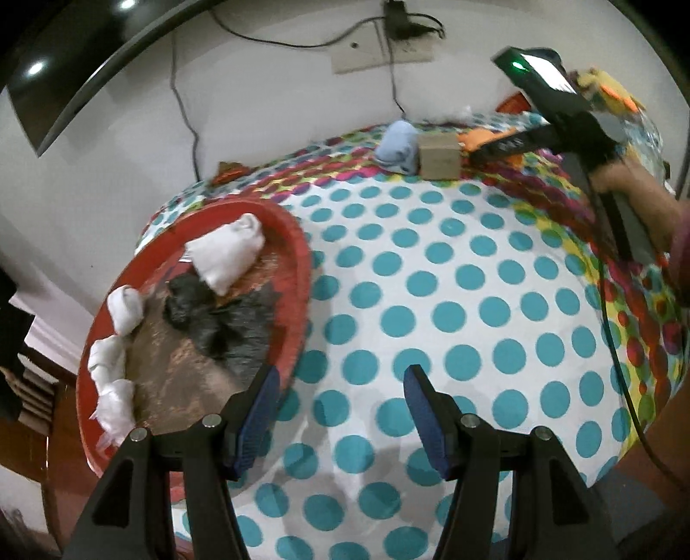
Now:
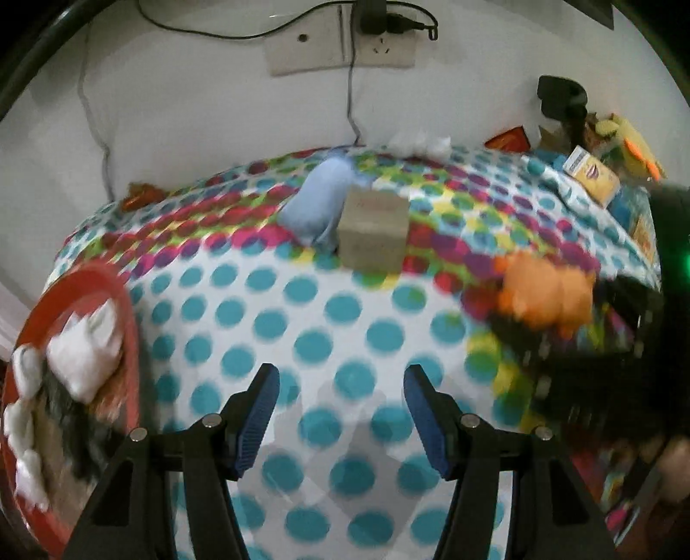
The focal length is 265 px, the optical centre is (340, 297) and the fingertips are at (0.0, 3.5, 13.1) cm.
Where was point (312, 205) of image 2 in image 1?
[397, 144]
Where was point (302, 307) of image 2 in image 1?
[405, 199]
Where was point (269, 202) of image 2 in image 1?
[355, 157]
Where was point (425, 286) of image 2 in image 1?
[477, 184]
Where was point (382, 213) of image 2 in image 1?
[443, 141]
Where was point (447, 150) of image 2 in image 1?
[470, 115]
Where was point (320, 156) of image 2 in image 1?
[379, 129]
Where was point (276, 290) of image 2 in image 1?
[383, 195]
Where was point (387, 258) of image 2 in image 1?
[451, 171]
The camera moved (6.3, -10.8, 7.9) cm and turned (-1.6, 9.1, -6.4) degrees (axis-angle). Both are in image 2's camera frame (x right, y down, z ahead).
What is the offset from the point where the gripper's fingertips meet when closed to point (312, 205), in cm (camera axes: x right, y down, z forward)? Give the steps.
Match in image 1: (397, 144)
Lens distortion: too large to triangulate
Estimated depth ~ 18.1 cm
Right of the camera ~ -2.0 cm
Down from the camera ~ -6.6 cm
From the fingertips = (right, down, depth) - fingertips = (-2.0, -6.6, 18.1) - (0.0, 3.5, 13.1) = (-2.0, -10.1, 5.0) cm
Between the fingers? no
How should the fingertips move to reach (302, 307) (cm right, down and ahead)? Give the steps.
Match in image 1: (405, 199)
Lens distortion: too large to triangulate
Estimated depth ~ 18.0 cm
Right of the camera = (x - centre x) * depth / focal length = (302 - 340) * 18.0 / 265 = -2.6 cm
Down from the camera = (y - centre y) * depth / focal length = (307 - 297) * 18.0 / 265 = 0.7 cm
From the fingertips = (right, down, depth) - fingertips = (-2.6, 0.7, 18.0) - (0.0, 3.5, 13.1) = (-2.6, -2.8, 4.9) cm
Between the fingers? no
